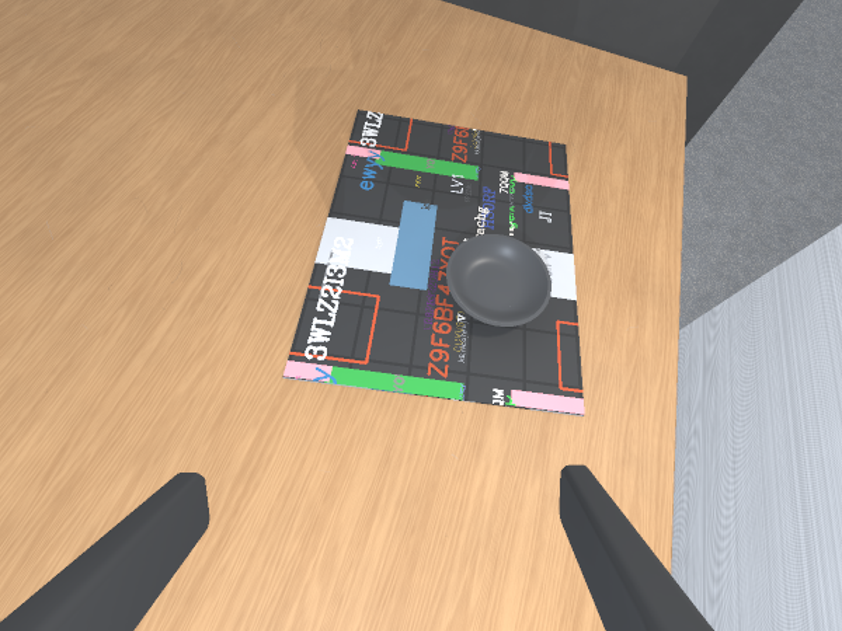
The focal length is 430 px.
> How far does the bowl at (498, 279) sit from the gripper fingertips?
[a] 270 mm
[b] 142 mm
[a]
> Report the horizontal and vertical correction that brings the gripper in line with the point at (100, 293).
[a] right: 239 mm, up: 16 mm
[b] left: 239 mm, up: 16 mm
[b]
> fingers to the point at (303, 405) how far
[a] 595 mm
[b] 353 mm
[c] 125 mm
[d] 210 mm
[d]
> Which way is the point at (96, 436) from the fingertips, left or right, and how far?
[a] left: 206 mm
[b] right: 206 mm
[a]
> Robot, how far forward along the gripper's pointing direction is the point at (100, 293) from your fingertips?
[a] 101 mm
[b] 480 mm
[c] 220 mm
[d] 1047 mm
[c]
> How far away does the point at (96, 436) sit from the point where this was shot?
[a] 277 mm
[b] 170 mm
[a]
